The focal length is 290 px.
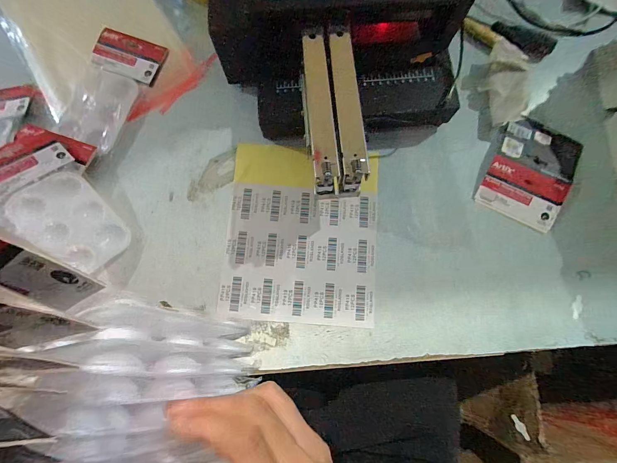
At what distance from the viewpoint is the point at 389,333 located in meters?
0.364

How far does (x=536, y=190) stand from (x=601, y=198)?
13.4 centimetres

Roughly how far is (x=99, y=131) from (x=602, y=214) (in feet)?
2.383

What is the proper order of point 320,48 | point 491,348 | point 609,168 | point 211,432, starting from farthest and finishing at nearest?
1. point 609,168
2. point 491,348
3. point 320,48
4. point 211,432

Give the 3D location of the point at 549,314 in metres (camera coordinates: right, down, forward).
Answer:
(0.304, 0.105, 0.368)

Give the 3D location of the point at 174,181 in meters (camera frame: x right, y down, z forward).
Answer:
(-0.185, -0.069, 0.402)

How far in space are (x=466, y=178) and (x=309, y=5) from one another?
0.294 meters

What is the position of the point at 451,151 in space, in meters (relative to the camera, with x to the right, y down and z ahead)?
(0.205, -0.114, 0.416)

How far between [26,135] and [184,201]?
216 mm

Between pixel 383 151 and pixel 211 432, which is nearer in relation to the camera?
pixel 211 432

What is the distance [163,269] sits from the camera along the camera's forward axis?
37.7 centimetres

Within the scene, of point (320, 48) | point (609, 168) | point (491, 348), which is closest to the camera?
point (320, 48)

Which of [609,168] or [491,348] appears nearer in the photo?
[491,348]

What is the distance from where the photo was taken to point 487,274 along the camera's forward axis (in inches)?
15.10

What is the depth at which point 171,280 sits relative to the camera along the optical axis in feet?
1.227

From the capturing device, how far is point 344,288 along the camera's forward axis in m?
0.376

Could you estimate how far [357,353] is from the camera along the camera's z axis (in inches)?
14.24

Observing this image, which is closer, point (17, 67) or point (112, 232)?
point (112, 232)

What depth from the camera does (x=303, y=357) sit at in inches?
14.20

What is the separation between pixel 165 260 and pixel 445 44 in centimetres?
46.0

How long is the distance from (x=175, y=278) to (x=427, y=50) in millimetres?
443

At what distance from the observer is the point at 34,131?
0.384 metres

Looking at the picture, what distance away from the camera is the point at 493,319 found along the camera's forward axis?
0.372m
